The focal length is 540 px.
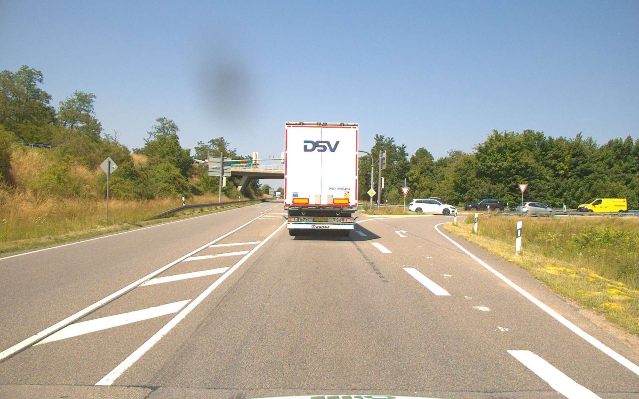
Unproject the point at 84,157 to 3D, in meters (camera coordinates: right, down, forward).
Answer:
(-19.43, -2.97, 43.46)

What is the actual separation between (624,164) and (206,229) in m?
66.3

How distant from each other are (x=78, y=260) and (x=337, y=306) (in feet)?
25.1

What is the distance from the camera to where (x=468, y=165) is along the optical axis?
243 feet

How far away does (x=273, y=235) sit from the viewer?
20.9 m

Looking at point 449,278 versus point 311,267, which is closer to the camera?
point 449,278

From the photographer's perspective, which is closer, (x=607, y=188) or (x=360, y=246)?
(x=360, y=246)

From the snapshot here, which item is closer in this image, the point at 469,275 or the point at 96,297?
the point at 96,297

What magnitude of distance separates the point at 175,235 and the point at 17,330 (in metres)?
14.6

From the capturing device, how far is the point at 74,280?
9.69 m

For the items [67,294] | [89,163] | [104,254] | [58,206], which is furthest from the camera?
[89,163]

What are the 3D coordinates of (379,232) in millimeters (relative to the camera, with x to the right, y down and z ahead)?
(2451, 1541, 24242)

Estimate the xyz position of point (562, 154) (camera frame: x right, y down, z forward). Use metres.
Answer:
(30.89, -5.19, 69.88)

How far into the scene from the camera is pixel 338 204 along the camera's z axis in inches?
727

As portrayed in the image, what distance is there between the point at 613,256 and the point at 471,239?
6.65 meters

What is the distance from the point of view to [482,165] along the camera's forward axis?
71.8 metres

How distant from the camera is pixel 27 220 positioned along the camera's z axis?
67.9 ft

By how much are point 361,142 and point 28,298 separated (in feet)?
40.8

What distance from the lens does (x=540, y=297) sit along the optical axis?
8.59 meters

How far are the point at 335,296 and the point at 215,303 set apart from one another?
1.90 meters

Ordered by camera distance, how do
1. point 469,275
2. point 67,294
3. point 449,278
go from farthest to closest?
point 469,275, point 449,278, point 67,294

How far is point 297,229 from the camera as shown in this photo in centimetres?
2098

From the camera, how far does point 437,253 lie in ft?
49.3
